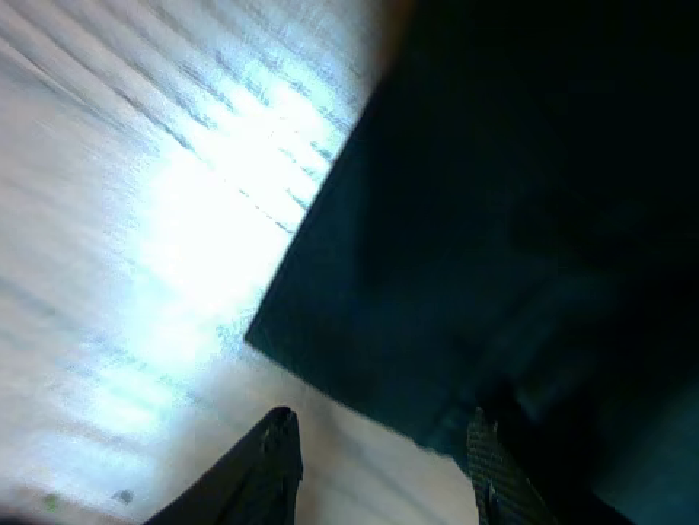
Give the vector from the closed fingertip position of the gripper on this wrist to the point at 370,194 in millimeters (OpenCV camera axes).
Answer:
(-1, -50, 19)

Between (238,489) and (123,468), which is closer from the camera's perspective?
(238,489)

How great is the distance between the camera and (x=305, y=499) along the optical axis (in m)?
0.189

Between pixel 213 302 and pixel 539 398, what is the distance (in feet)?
0.327

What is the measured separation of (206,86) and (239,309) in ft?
0.203

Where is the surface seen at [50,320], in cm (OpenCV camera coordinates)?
(-9.0, 1.7, 14.9)

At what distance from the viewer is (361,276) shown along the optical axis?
5.02 inches

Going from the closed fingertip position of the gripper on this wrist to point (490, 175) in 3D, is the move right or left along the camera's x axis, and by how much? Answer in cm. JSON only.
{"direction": "right", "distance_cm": 2.7}

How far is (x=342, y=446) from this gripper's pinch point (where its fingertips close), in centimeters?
8.2

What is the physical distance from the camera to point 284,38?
0.326ft

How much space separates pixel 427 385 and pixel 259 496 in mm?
84

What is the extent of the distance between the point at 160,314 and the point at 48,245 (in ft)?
0.112

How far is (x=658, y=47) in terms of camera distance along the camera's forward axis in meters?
0.089

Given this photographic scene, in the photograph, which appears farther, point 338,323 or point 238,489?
point 338,323

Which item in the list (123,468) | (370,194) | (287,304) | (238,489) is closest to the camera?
(238,489)

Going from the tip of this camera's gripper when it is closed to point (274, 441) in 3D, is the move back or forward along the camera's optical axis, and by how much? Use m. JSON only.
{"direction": "back", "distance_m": 0.017}

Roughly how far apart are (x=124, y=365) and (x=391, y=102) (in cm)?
11.9

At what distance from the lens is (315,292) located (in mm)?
132

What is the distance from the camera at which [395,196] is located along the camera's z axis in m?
0.114

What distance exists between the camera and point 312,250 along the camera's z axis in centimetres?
12.5

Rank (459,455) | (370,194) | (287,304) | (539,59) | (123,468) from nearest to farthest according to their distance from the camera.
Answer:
1. (539,59)
2. (370,194)
3. (287,304)
4. (459,455)
5. (123,468)

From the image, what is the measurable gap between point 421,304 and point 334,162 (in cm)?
4.5

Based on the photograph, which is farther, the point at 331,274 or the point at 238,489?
the point at 331,274

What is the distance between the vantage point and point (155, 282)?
13.7cm

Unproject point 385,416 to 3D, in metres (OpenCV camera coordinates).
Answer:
(0.012, 0.051, 0.156)

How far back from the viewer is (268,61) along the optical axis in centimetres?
10.2

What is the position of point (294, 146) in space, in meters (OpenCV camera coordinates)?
(-0.013, -0.027, 0.112)
